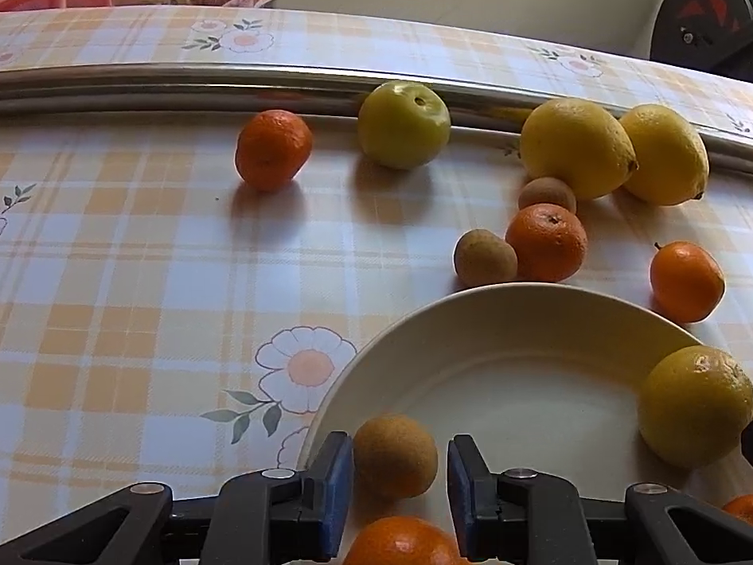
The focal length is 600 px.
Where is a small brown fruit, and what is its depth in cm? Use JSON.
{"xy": [394, 457], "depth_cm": 17.6}
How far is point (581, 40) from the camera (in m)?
1.467
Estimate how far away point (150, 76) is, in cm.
29.4
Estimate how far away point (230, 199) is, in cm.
27.5
